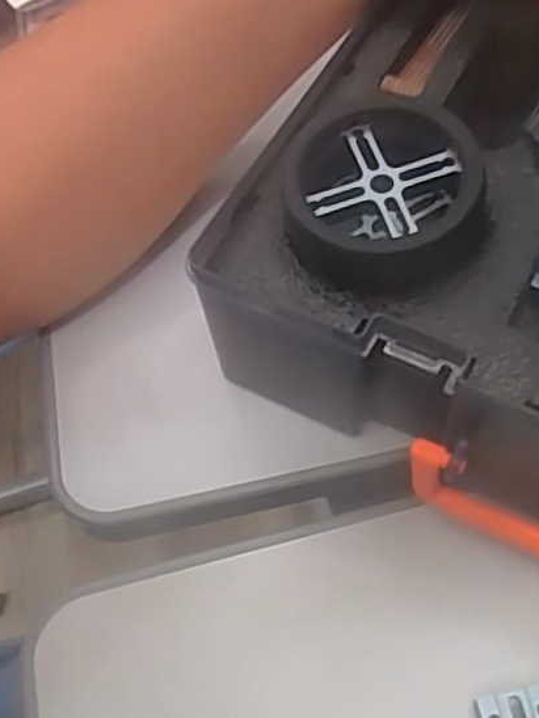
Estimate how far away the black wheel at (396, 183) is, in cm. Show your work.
Edges: (281, 194), (486, 194)
Actual size: about 6.8 cm
Size in the image = 486 - 281 = 205 px
Focal length: about 780 px
Distance = focal length * actual size / size in the image = 780 * 6.8 / 205 = 25.9 cm
